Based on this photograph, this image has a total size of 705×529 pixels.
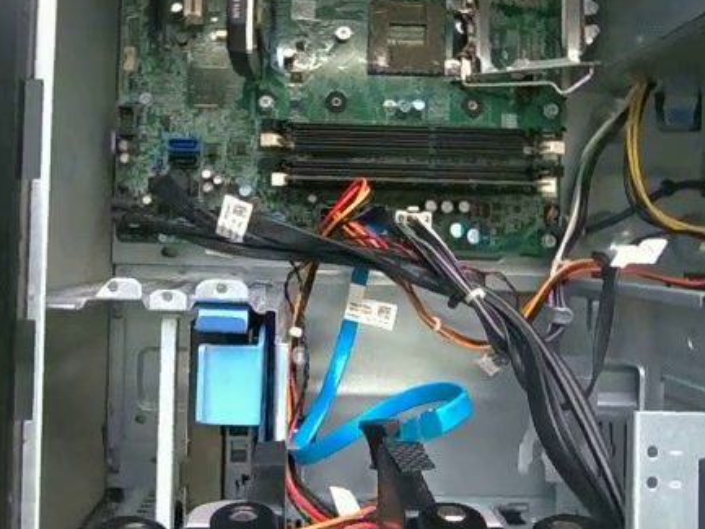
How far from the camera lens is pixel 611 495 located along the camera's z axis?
257 mm

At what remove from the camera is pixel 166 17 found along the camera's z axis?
33.7cm

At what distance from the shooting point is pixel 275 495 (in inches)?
5.27

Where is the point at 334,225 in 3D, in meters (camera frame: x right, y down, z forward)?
(-0.009, -0.018, 0.293)

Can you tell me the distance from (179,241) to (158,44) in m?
0.11

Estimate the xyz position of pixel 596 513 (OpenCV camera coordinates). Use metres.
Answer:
(0.091, 0.093, 0.257)

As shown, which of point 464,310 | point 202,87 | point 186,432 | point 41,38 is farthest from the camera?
point 464,310

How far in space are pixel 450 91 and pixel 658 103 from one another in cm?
12.1

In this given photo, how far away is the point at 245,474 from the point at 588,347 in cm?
18.4

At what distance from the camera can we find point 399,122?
0.35 m

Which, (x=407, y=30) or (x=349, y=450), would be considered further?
(x=349, y=450)

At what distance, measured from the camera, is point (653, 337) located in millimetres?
273

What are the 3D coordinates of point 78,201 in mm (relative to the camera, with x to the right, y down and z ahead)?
(-124, -29, 282)

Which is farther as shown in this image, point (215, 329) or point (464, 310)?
point (464, 310)

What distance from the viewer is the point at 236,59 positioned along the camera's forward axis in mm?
295

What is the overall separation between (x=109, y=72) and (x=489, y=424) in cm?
28.7

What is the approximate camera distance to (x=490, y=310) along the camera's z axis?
299 mm

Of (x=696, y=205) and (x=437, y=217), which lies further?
(x=696, y=205)

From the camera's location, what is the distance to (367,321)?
31.7cm

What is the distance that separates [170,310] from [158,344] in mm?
162

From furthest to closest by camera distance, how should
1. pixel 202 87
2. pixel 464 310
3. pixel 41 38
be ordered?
1. pixel 464 310
2. pixel 202 87
3. pixel 41 38

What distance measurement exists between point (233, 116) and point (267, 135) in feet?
0.10

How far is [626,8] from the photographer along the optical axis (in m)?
0.31
